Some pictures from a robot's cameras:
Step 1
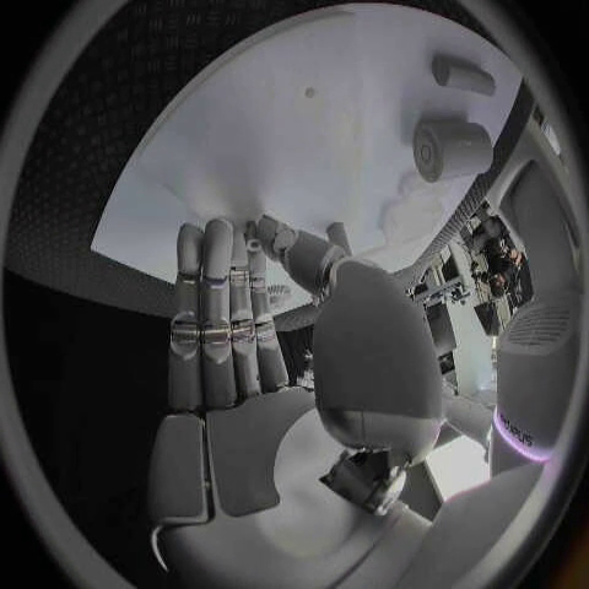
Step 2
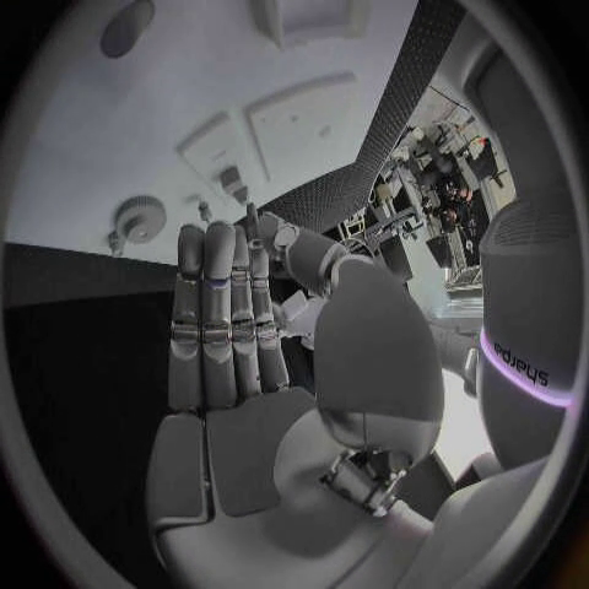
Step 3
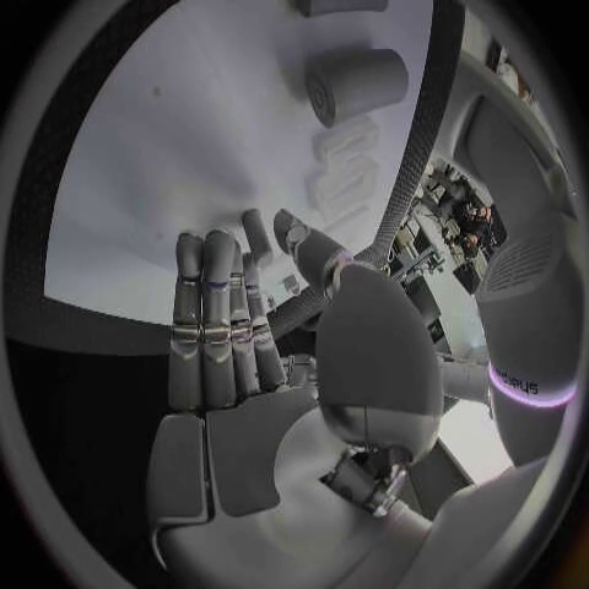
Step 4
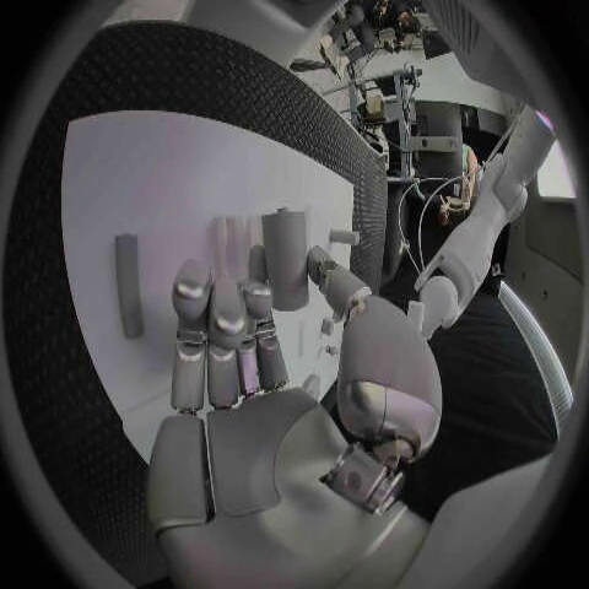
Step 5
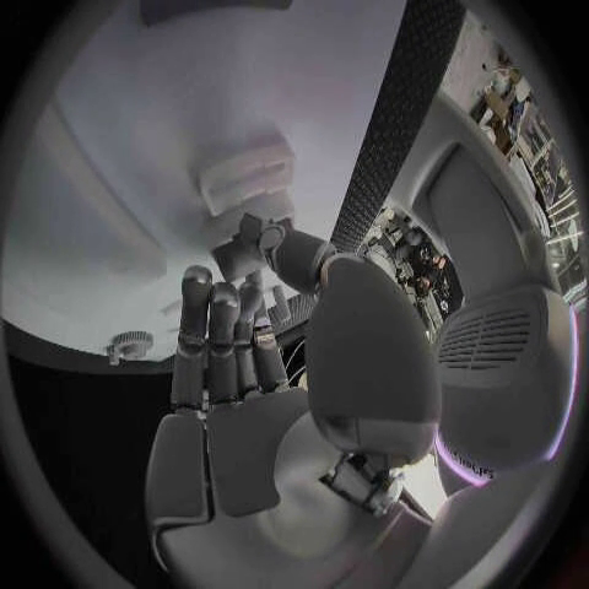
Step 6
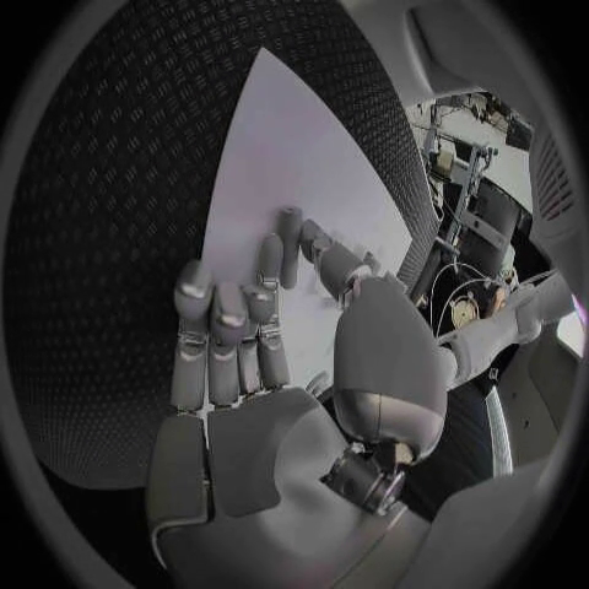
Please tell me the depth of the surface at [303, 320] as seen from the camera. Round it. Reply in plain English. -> In this image, the depth of the surface at [303, 320] is roughly 19 cm.
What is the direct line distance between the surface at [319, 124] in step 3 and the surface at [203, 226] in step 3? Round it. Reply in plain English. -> Straight-line distance, the surface at [319, 124] in step 3 to the surface at [203, 226] in step 3: 11 cm.
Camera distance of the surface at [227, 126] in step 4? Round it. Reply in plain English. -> From where the picture was taken, the surface at [227, 126] in step 4 is about 11 cm away.
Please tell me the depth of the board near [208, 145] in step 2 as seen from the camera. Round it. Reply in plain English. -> The board near [208, 145] in step 2 lies at roughly 12 cm from the camera.
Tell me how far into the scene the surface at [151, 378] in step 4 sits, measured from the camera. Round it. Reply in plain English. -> The depth at the surface at [151, 378] in step 4 is 9 cm.
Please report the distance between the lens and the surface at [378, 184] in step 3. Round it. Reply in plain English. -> The surface at [378, 184] in step 3 has a depth from the camera of 19 cm.
